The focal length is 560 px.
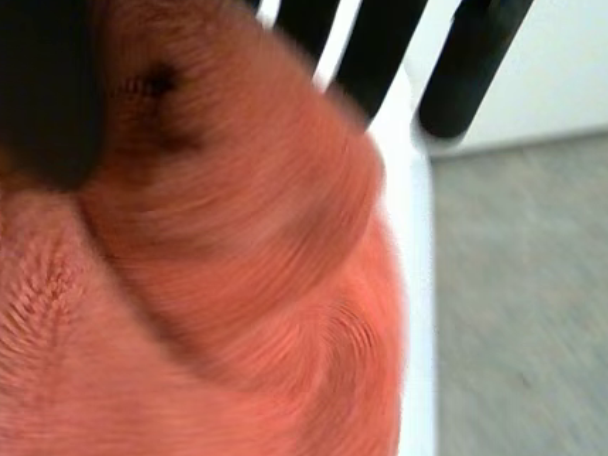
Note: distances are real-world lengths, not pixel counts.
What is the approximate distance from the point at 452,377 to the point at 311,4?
0.65m

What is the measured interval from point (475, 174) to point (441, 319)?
243 mm

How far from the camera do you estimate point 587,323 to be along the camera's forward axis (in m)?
0.70

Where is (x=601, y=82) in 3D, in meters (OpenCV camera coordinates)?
(0.388, -0.191, 0.756)

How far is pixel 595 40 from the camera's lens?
2.312 ft

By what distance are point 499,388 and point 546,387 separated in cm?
4.9

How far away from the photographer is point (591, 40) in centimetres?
70.5

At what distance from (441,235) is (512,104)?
209 mm

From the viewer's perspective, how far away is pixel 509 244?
2.595 ft

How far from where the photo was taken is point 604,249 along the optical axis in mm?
740

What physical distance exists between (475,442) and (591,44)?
498mm

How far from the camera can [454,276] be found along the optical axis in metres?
0.79

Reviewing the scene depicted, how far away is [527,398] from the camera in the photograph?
2.216 ft

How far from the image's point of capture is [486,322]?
0.74 m

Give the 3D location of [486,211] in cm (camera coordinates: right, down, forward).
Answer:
(26.1, -2.5, 83.3)

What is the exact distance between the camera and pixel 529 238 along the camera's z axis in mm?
785

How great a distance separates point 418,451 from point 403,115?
406mm

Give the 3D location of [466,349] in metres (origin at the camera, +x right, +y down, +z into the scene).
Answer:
(0.201, 0.150, 0.732)
